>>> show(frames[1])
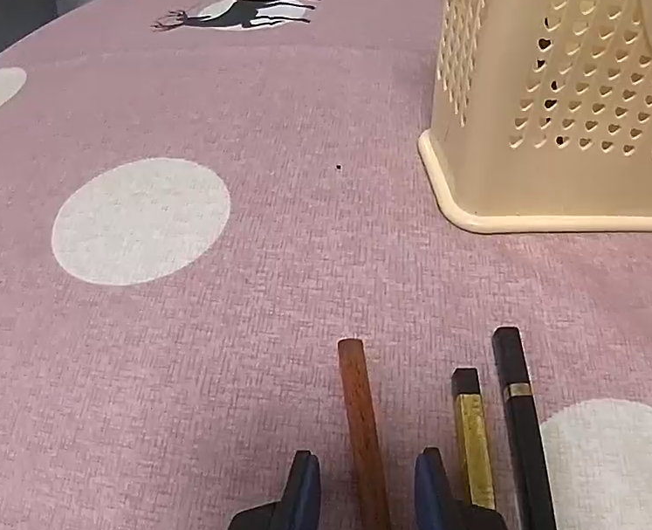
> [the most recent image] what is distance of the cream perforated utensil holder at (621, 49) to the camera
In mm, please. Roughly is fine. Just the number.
131
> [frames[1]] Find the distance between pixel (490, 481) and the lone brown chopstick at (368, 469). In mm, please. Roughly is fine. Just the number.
31
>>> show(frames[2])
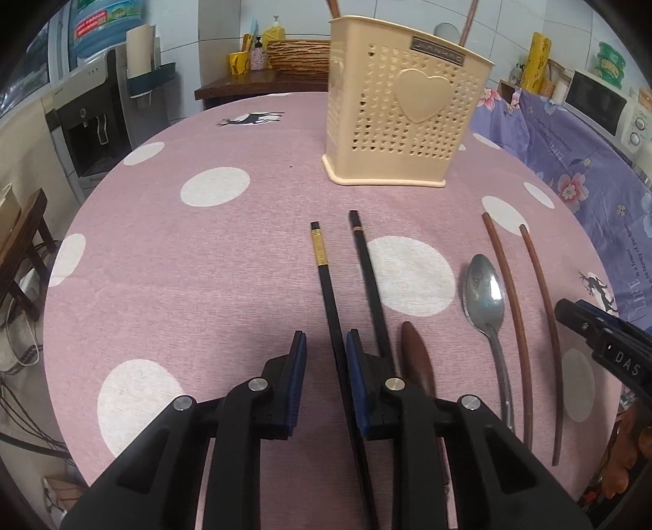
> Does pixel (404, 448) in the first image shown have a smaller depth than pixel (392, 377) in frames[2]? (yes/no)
No.
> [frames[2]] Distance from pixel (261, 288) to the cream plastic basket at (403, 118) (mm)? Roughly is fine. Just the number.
175
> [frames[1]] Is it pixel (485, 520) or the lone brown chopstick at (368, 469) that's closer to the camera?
pixel (485, 520)
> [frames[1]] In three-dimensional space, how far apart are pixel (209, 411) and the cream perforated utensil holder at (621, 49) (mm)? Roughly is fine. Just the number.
156
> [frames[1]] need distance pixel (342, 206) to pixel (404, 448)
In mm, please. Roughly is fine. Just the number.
94
